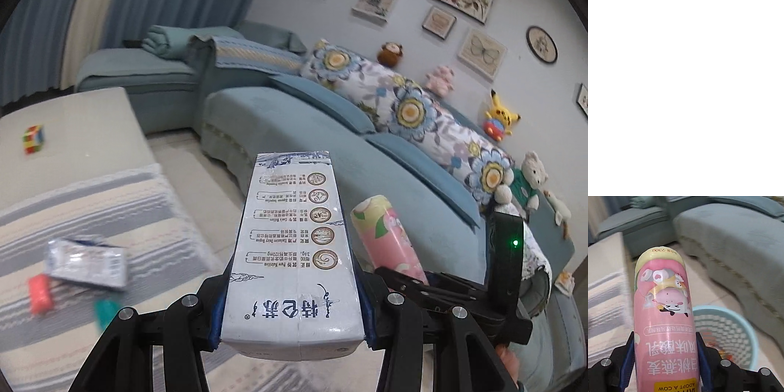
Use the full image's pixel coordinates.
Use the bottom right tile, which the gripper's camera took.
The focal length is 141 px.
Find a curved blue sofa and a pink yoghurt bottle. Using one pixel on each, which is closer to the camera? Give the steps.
Curved blue sofa: pixel (769, 250), depth ~ 39.5 cm
Pink yoghurt bottle: pixel (664, 313), depth ~ 10.1 cm
Depths: 10.1 < 39.5
Answer: pink yoghurt bottle
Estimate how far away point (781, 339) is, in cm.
46.1
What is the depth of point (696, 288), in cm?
92.5
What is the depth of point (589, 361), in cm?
29.4
